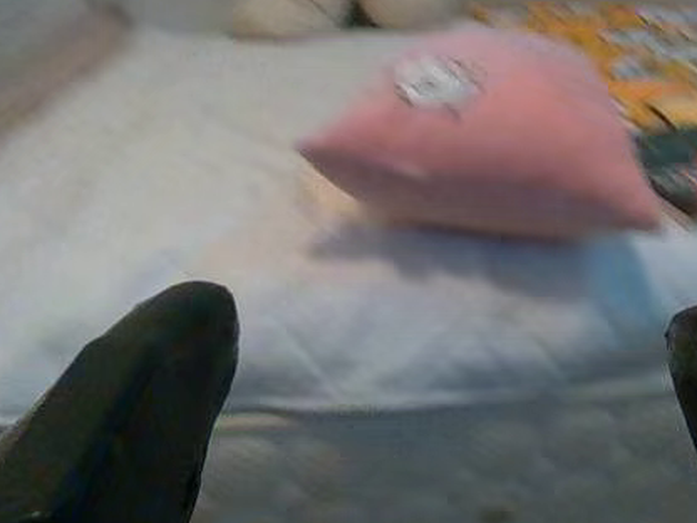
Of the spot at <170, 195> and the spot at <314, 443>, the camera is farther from the spot at <170, 195>.
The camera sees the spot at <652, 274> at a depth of 22 inches.
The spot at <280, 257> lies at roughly 23 inches from the camera.
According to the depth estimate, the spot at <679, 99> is 34 inches from the camera.
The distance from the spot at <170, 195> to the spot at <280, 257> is 7 inches.
